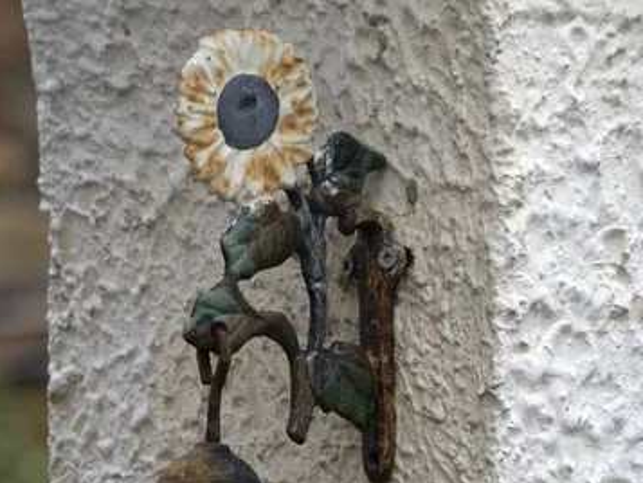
0.1 meters wide hole, the white and gold flower pass or not
Return JSON. Answer: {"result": true}
In this picture, how far from the camera is the white and gold flower? Give it in meters. Return JSON. Answer: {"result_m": 1.36}
